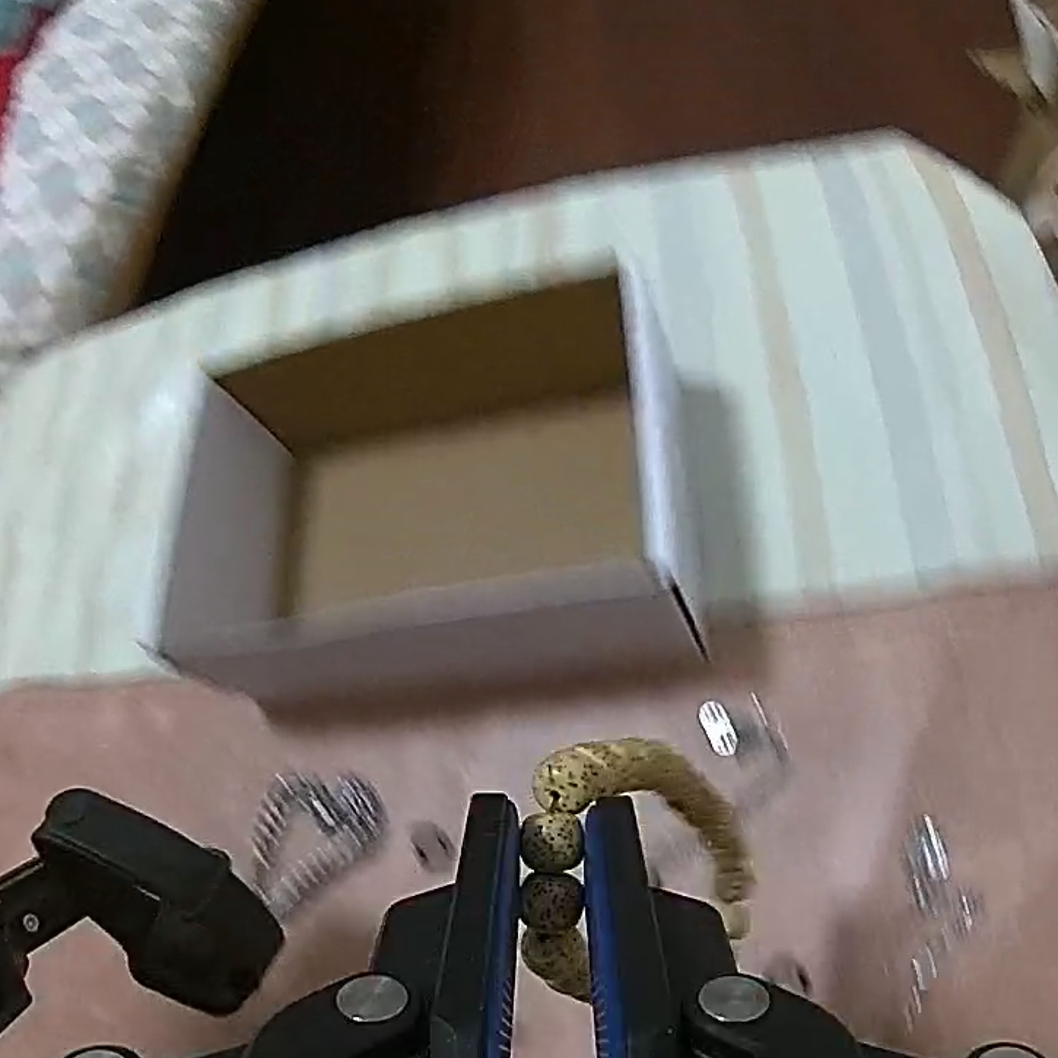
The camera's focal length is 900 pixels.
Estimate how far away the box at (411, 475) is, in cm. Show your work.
Actual size ≈ 13.4 cm
Endpoints: (394, 325), (435, 687)
Size in the image = √((435 - 394)² + (687 - 325)²) = 364 px
Depth = focal length · actual size / size in the image = 900 · 13.4 / 364 = 33.1 cm
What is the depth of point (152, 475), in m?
0.414
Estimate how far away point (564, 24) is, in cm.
118.6
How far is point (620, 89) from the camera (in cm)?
107.9
